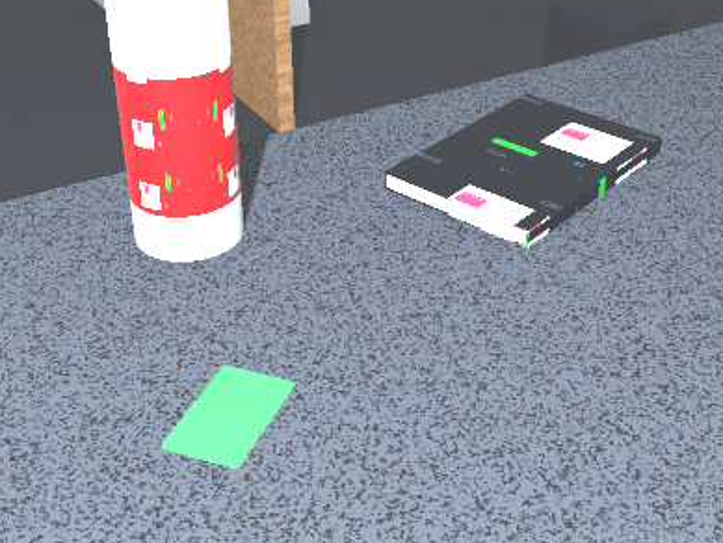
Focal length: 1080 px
**Question:** I need the actual distance from the card at (229, 417) to pixel (270, 525), not the on-screen one.
**Answer:** Close to 96 millimeters.

**Question:** Which of the two, the card at (229, 417) or pixel (324, 209), is further from the camera?
**Answer:** It's pixel (324, 209).

**Question:** Straight-line distance, the bottle at (171, 64) to the book at (523, 168)?
**Answer:** Approximately 338 millimeters.

**Question:** What is the depth value of the book at (523, 168)?
**Answer:** Roughly 949 millimeters from the viewpoint.

**Question:** What depth would a depth sensor at the camera report for pixel (565, 190)?
**Answer:** Pixel (565, 190) sits about 915 millimeters away.

**Question:** How do pixel (222, 296) and pixel (562, 127) compare, which is closer to the camera?
**Answer:** Pixel (222, 296), I think.

**Question:** What's the spatial distance between pixel (264, 389) and pixel (222, 296)?
**Answer:** 116 millimeters

**Question:** how far is it pixel (562, 127) to pixel (333, 517)
**Answer:** They're about 519 millimeters apart.

